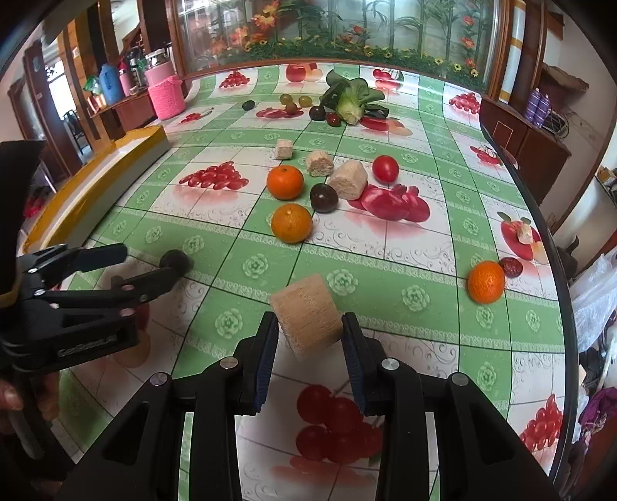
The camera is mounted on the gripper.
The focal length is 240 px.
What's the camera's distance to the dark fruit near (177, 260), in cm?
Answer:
16.7 centimetres from the camera.
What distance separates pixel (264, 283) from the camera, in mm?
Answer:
I'd estimate 173 millimetres.
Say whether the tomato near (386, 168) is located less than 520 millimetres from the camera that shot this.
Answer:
yes
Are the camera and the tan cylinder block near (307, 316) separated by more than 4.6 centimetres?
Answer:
yes
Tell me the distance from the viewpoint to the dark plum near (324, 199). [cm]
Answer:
About 20.0 centimetres from the camera.
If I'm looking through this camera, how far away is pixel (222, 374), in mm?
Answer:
Pixel (222, 374) sits about 69 millimetres away.
